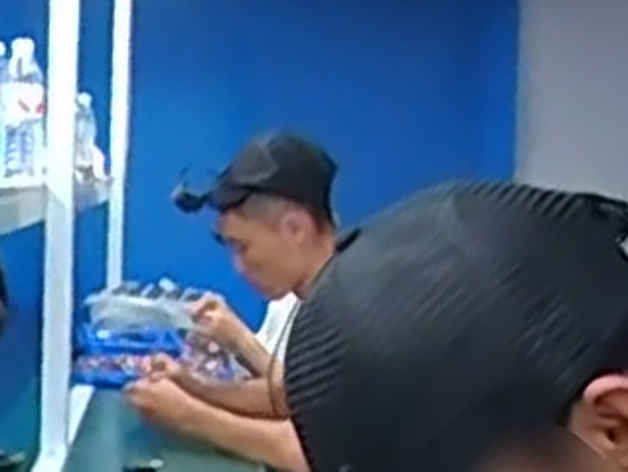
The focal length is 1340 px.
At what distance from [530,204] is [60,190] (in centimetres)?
152.3

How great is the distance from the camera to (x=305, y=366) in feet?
2.169

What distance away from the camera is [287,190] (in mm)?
2281

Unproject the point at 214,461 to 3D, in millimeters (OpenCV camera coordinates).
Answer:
(-158, 356, 2119)

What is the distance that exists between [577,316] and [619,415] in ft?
0.229

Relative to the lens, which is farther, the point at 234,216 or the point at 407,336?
the point at 234,216

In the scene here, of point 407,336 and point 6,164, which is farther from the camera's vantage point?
point 6,164

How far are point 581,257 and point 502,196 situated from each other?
2.02 inches

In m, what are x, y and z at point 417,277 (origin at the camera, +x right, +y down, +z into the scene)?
(0.048, 0.019, 0.637)

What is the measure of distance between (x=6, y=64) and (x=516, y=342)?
1681 mm

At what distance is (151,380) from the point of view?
2.298m

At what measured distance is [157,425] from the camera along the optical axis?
7.110 feet

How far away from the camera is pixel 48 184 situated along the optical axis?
2.101 meters

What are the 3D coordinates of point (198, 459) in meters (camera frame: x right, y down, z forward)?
(-0.183, 0.353, 2.119)

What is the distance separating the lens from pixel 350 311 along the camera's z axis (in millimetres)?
645

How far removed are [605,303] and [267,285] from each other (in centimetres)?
170.0

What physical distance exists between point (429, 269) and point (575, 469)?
112 mm

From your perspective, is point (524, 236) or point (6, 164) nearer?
point (524, 236)

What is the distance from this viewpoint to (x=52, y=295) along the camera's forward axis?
207.5 cm

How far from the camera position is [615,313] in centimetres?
69.1

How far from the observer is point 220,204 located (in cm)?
229.4
